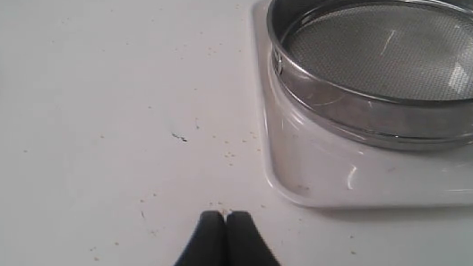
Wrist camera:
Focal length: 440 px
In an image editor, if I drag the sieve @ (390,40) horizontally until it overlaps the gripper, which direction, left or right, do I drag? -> left
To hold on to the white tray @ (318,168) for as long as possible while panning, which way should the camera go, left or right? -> right
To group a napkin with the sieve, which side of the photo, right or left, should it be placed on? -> right
